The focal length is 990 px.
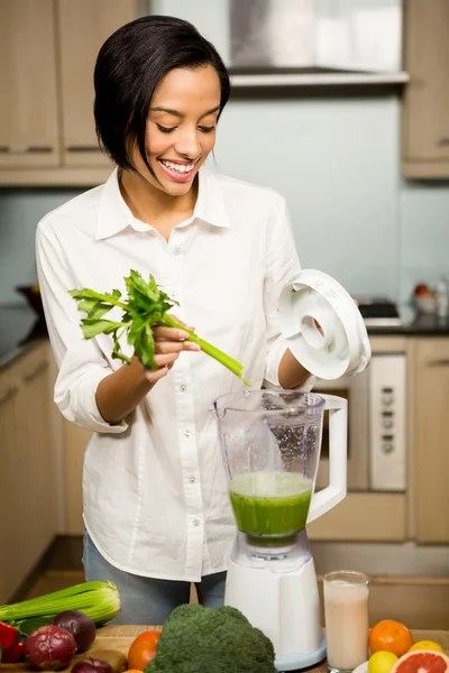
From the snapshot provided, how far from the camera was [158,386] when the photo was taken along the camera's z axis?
150 centimetres

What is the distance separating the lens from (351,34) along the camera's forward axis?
3480 millimetres

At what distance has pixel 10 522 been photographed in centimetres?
293

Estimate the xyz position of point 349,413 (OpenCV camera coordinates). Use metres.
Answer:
(0.43, 0.26, 3.40)

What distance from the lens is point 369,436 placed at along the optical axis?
3.37m

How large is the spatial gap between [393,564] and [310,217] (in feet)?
4.40

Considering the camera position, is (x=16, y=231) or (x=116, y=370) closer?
(x=116, y=370)

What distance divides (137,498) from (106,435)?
11cm

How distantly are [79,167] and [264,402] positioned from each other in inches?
94.6

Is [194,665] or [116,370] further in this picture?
[116,370]

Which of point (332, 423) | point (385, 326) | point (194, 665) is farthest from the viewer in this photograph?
point (385, 326)

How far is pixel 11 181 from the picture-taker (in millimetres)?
3537

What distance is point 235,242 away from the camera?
5.02ft

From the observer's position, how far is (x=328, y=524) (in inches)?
135

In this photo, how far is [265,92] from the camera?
377cm

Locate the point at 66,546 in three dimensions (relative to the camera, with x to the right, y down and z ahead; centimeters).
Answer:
(-57, 75, 355)

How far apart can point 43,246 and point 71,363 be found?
20cm

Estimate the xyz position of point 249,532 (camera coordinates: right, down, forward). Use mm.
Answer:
(30, 234, 1187)

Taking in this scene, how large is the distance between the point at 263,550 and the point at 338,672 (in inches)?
6.5

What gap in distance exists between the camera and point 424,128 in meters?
3.45

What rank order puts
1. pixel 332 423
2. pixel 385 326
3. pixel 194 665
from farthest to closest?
pixel 385 326, pixel 332 423, pixel 194 665

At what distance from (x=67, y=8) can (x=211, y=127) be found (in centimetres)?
228

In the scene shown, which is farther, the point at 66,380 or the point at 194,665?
the point at 66,380
